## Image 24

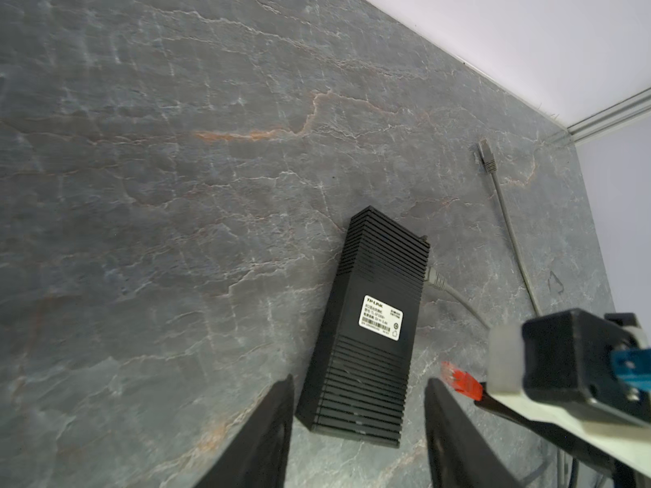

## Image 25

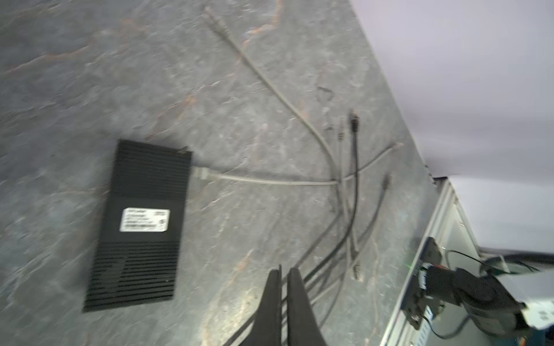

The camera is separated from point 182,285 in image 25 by two hundred seventeen millimetres.
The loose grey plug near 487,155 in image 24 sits three hundred thirty-three millimetres from the camera.
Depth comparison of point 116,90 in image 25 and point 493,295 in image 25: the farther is point 493,295 in image 25.
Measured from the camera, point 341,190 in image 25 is three hundred sixty-one millimetres away.
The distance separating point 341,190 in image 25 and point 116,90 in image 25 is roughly three hundred forty-seven millimetres.
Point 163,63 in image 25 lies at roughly two hundred thirty-nine millimetres from the camera.
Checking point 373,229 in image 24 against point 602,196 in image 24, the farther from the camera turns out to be point 602,196 in image 24.
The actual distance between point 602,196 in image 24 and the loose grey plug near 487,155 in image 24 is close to four hundred twenty-seven millimetres.
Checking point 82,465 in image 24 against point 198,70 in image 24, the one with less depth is point 82,465 in image 24.
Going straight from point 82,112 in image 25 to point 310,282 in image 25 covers three hundred forty-three millimetres.
